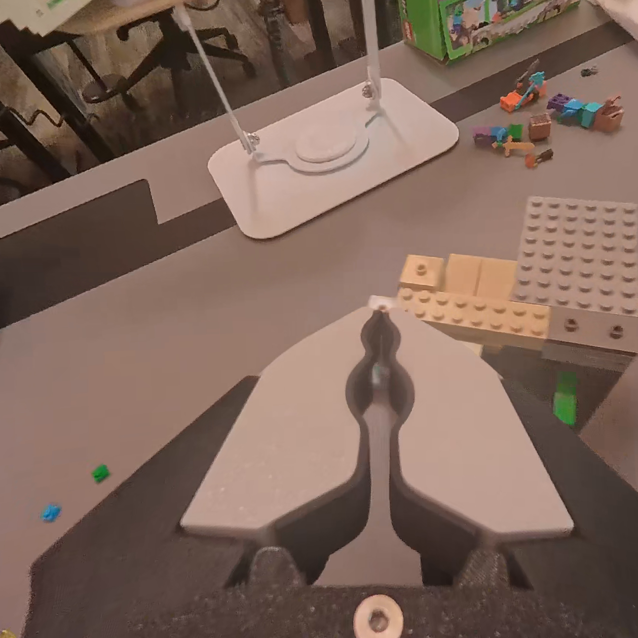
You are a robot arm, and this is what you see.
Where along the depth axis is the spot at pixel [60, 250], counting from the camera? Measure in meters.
About 0.450 m from the camera.
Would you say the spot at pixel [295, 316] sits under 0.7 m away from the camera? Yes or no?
Yes
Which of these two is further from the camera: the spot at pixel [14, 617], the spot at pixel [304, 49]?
The spot at pixel [304, 49] is further away.
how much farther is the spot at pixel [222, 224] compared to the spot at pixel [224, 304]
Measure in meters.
About 0.060 m.
